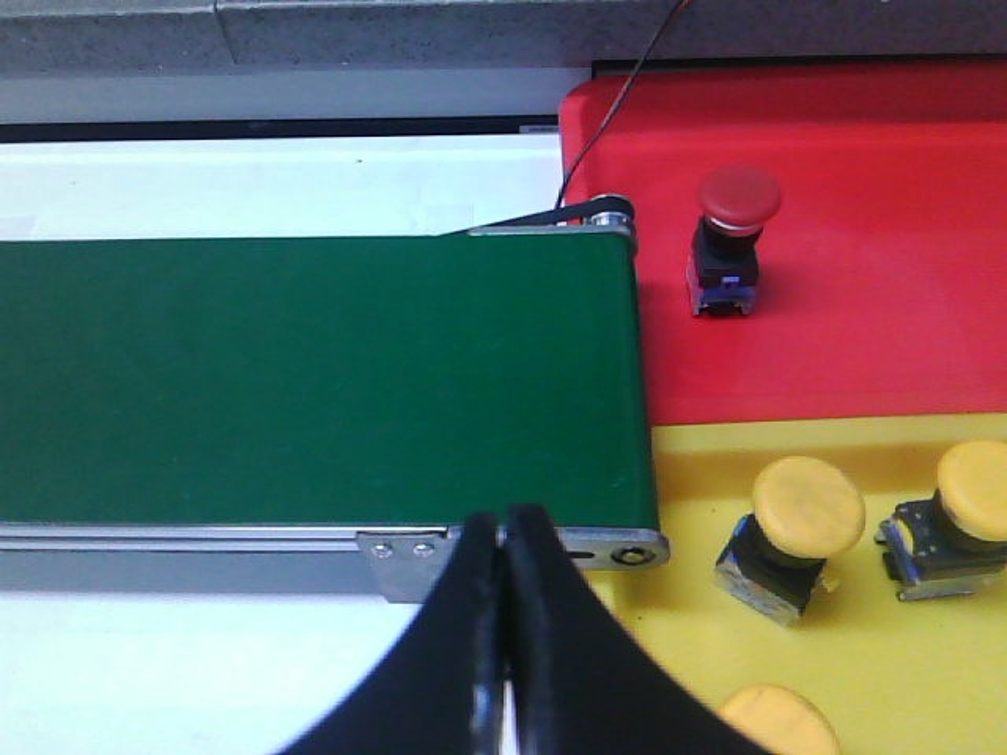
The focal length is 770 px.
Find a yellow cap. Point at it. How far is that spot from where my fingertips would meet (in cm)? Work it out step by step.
Where the fingertips would meet: pixel (518, 571), depth ≈ 11.7 cm
Yellow cap: pixel (809, 507), depth ≈ 26.7 cm
Forward = object depth − fingertip depth = 26.7 − 11.7 = 15.0 cm
Right of the fingertips ≈ 10.3 cm
Down from the fingertips ≈ 1.9 cm
Distance = √(forward² + right² + down²) = √(15.0² + 10.3² + 1.9²) = 18.3 cm
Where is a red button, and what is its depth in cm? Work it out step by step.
Position in the image: (740, 195)
Edge pixels: (699, 192), (780, 202)
Apparent size = √((780 − 699)² + (202 − 192)²) = 82 px
True size ≈ 3.6 cm
Distance from the camera = focal length × true size / apparent size = 770 × 3.6 / 82 = 33.8 cm
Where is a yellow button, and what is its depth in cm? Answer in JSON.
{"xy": [771, 714], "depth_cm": 23.2}
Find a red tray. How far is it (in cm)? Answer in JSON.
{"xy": [878, 318], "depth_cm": 40.5}
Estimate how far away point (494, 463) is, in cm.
29.5
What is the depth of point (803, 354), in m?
0.39
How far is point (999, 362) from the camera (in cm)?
38.5
